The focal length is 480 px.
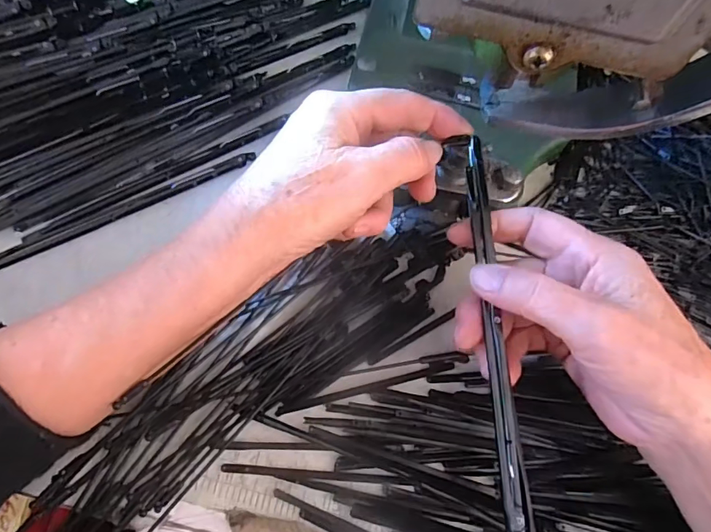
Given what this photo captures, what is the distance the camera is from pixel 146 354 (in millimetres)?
191

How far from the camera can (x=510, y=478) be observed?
0.213m

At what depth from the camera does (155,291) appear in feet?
0.605

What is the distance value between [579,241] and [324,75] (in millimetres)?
212

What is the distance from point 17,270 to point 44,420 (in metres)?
0.131

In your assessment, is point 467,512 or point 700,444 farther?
point 467,512

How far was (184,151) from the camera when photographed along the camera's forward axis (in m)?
0.304

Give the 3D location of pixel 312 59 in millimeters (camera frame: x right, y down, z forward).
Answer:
(-33, -152, 350)

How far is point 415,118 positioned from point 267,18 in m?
0.185

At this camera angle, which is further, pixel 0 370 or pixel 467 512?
pixel 467 512

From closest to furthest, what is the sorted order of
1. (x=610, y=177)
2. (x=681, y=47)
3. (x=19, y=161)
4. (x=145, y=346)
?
(x=681, y=47) < (x=145, y=346) < (x=19, y=161) < (x=610, y=177)

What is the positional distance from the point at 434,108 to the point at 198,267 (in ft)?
0.451

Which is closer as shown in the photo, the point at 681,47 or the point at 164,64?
the point at 681,47

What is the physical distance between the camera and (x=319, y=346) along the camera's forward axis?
10.41 inches

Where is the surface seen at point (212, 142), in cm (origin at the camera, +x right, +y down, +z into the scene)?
(-9.5, -8.2, 30.9)

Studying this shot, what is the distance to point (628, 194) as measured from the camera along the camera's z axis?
323mm

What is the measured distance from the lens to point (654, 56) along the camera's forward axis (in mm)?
162

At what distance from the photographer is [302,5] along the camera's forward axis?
0.369 m

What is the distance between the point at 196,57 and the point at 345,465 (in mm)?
270

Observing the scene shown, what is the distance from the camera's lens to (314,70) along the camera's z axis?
13.59 inches

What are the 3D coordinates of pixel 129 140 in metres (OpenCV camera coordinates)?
(-0.145, -0.080, 0.296)

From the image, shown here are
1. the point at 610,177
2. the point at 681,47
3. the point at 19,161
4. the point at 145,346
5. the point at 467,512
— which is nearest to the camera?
the point at 681,47
